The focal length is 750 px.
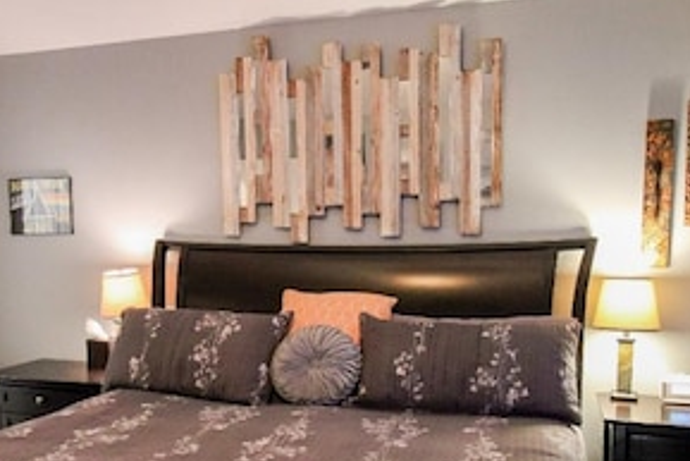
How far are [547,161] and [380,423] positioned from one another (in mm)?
1425

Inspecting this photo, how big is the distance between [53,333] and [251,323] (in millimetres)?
1583

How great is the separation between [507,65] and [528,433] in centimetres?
164

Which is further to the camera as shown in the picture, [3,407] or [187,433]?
[3,407]

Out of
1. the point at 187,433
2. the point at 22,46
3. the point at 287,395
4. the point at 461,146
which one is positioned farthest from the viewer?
the point at 22,46

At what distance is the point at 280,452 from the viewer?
208 centimetres

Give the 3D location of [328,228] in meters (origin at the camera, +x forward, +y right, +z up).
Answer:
(3.48, -0.08, 0.00)

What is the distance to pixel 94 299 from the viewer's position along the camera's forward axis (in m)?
3.85

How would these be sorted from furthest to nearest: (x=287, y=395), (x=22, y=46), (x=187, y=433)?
(x=22, y=46), (x=287, y=395), (x=187, y=433)

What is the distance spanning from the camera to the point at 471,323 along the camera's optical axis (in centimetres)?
276

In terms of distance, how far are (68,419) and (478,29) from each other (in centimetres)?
228

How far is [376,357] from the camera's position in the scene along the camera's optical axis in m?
2.74

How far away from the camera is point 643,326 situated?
2.90 meters

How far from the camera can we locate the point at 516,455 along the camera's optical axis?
2.06 meters

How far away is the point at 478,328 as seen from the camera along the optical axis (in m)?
2.73

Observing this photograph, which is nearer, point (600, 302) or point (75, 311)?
point (600, 302)

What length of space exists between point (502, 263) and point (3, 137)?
8.86 ft

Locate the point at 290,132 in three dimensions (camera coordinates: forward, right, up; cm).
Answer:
(352, -26, 44)

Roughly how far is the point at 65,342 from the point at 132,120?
4.06 feet

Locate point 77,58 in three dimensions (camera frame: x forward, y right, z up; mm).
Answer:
(3861, -1380, 872)

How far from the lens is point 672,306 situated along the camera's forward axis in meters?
3.12

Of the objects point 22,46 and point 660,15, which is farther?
point 22,46

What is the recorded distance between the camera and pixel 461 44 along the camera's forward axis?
3.33m
